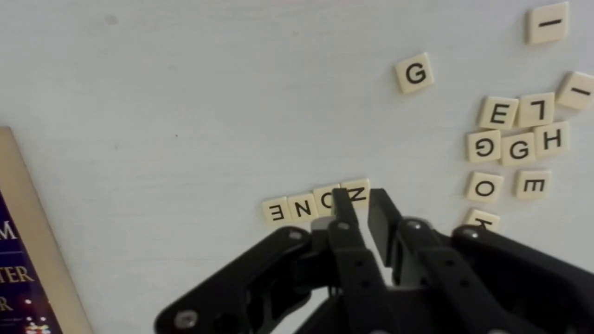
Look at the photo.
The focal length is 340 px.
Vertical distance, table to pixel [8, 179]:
0.021 m
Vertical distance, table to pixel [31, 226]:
0.019 m
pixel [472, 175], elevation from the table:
0.000 m
